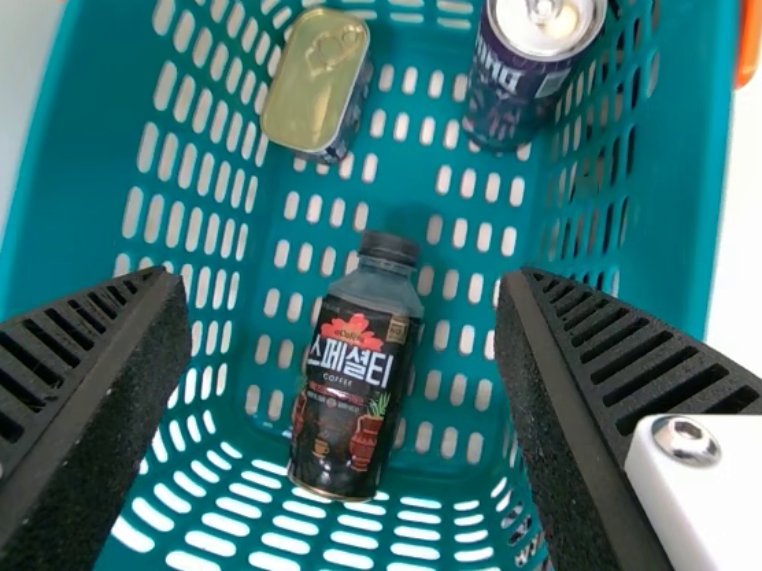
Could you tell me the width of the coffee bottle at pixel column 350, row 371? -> 6.5 centimeters.
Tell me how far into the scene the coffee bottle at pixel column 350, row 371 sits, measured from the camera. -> 31.9 centimeters.
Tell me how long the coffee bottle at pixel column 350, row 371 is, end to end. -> 16.1 centimeters.
